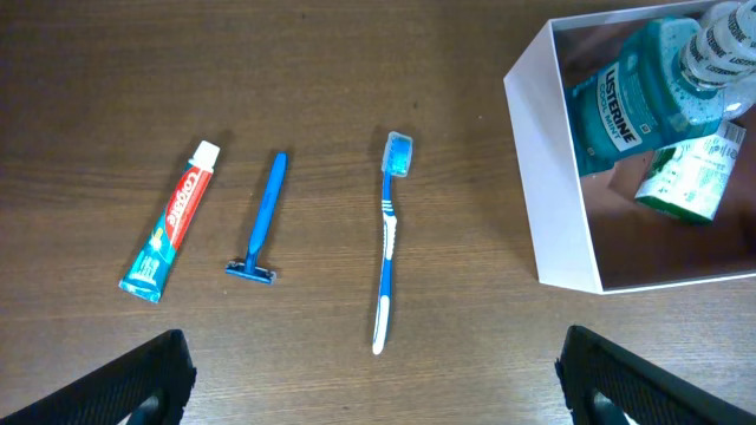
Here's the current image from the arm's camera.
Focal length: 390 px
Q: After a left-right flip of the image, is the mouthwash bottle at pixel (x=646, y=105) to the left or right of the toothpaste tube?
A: Left.
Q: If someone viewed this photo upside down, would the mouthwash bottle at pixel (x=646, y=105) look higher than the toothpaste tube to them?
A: No.
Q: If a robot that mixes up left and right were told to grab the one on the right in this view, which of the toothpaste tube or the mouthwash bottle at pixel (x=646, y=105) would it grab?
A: The toothpaste tube.
